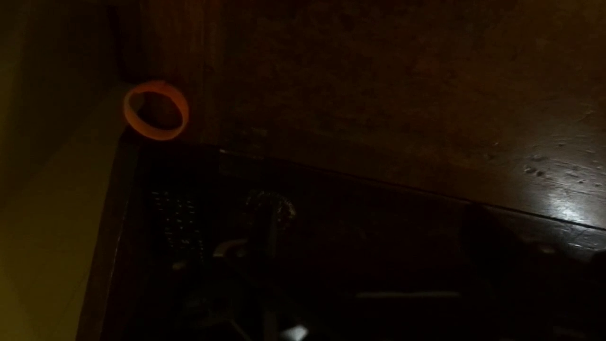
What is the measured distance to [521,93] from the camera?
26.3cm

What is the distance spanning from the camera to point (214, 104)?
0.955 ft

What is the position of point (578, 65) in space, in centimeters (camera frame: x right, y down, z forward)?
(19.3, -7.5, 24.6)

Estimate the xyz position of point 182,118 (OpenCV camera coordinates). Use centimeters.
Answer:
(-10.1, -4.5, 28.8)

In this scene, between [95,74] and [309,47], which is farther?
[95,74]

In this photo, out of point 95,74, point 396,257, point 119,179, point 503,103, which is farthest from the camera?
point 95,74

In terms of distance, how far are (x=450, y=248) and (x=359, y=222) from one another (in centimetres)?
11.5

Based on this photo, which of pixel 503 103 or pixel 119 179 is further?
pixel 119 179

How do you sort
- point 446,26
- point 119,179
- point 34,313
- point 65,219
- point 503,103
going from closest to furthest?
point 446,26 → point 503,103 → point 119,179 → point 34,313 → point 65,219

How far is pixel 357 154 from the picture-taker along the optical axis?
31.8 cm

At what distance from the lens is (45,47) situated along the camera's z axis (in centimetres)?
81.5

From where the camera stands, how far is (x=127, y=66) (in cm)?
110.7

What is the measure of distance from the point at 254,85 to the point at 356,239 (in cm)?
22.1

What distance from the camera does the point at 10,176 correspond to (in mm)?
789

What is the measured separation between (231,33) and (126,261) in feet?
0.733

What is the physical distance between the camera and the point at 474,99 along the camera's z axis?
0.886ft

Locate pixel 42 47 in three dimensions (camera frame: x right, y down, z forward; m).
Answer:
(-0.608, -0.290, 0.806)

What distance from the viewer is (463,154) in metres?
0.308

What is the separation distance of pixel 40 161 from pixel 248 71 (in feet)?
2.809

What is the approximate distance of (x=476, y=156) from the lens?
309mm

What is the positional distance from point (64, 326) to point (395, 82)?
762 millimetres

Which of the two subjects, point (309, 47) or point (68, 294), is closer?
point (309, 47)

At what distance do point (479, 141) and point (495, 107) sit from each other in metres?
0.034
